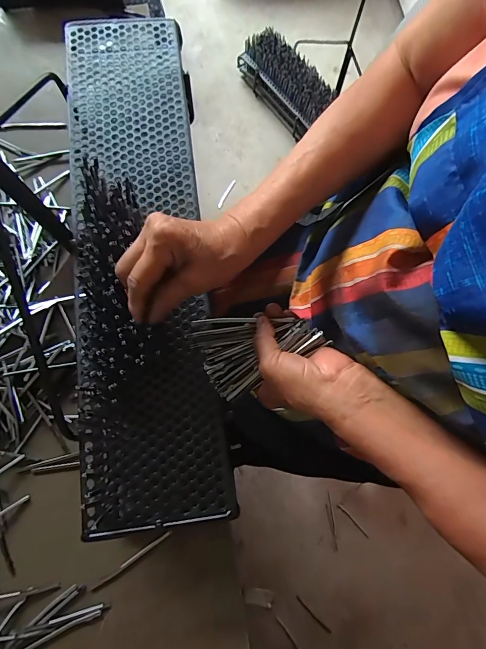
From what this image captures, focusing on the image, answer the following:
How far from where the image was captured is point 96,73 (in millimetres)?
455

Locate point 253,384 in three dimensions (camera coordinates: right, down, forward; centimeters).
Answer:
(1.0, 5.8, 35.0)

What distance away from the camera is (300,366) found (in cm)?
31.3

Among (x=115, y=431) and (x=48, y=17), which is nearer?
(x=115, y=431)

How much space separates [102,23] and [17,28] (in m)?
0.22

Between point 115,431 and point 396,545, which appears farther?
point 396,545

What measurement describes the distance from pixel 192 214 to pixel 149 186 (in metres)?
0.06

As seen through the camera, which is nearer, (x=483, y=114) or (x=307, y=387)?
(x=483, y=114)

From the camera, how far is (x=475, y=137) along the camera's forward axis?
7.56 inches

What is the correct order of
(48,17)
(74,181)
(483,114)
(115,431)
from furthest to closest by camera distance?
1. (48,17)
2. (74,181)
3. (115,431)
4. (483,114)

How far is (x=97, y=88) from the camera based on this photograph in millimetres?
445

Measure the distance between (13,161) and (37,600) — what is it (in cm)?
56.4

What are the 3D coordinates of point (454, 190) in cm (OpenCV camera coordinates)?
(12.1, -7.7, 20.7)

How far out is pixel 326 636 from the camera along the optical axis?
806mm

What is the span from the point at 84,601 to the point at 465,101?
56.9 centimetres

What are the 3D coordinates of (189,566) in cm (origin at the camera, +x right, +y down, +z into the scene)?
(-6.1, 27.4, 41.0)

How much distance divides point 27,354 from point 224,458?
0.903ft

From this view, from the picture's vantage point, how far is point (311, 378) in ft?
0.99

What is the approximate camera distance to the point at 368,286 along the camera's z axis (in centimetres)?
29.3

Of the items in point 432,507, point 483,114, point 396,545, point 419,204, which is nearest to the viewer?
point 483,114

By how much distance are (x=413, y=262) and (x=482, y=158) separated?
97 millimetres

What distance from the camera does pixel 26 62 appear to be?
563mm

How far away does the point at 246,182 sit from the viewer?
1.10 metres
